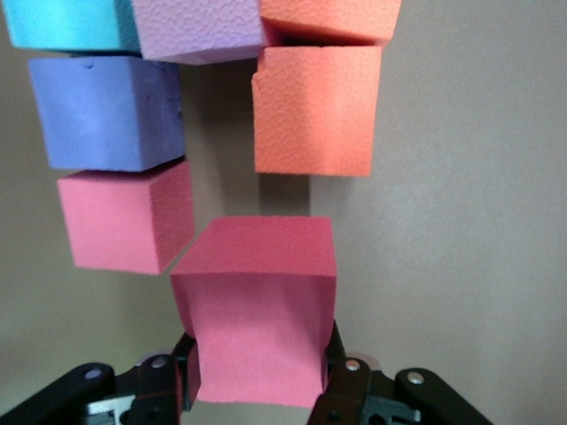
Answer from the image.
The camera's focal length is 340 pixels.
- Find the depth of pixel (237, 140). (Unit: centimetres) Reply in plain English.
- From where the picture was taken, pixel (237, 140) is about 23.5 cm away.
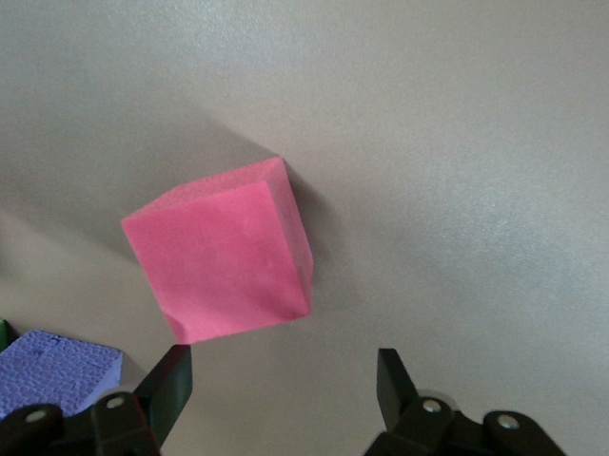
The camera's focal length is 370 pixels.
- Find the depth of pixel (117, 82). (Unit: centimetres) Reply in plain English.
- From where the picture was taken, pixel (117, 82) is about 18.2 cm away.
